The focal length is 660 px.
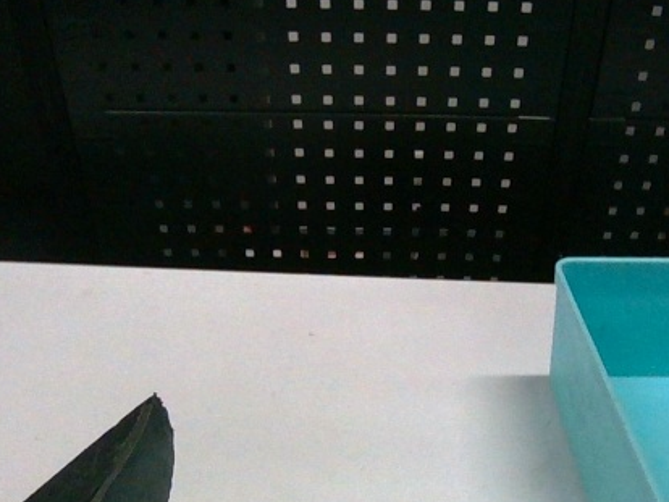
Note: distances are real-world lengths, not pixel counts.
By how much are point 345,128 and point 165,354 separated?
396mm

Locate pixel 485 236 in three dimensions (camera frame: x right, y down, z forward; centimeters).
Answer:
(20.1, -1.9, 86.0)

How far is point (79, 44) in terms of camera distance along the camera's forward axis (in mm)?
786

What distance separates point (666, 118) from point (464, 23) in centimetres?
27.5

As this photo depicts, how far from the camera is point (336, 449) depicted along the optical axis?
426 mm

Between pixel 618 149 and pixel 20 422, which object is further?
pixel 618 149

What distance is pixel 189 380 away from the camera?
0.492m

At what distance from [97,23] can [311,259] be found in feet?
1.235

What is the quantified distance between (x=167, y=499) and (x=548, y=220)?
31.74 inches

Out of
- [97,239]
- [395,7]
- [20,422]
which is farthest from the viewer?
[97,239]

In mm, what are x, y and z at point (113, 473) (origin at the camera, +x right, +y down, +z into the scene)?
(-27, 27, 81)

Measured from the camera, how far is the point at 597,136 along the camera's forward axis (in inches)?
30.99

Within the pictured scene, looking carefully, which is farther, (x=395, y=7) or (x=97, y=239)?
(x=97, y=239)

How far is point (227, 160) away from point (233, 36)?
0.497ft

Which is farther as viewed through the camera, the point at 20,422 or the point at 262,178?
the point at 262,178

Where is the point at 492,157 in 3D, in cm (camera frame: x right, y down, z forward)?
(19.7, -11.7, 81.0)

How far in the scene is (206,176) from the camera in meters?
0.850

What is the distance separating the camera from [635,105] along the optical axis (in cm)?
76.6

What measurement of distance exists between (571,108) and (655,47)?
0.113 metres

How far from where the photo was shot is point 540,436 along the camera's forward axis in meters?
0.424

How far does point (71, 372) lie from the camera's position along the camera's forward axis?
508 mm

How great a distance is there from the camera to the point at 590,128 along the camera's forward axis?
2.570ft

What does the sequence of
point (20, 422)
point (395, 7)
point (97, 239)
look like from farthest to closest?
point (97, 239)
point (395, 7)
point (20, 422)
